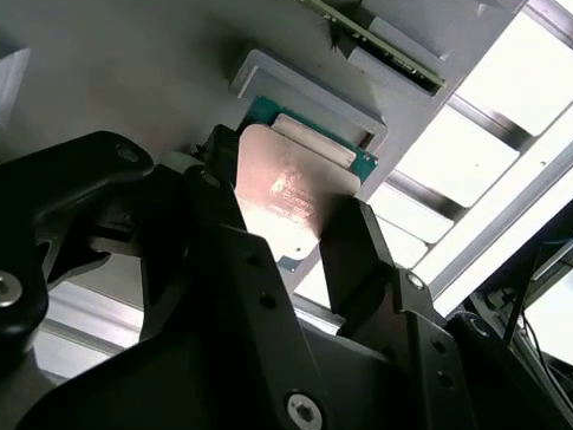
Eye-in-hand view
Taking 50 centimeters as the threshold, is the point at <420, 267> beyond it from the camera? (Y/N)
N
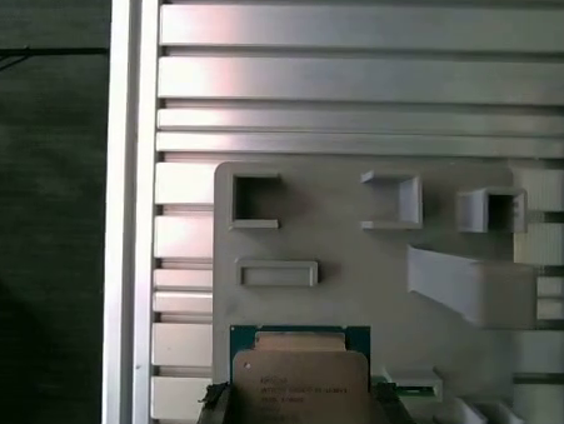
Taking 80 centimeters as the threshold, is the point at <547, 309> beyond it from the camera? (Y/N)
N
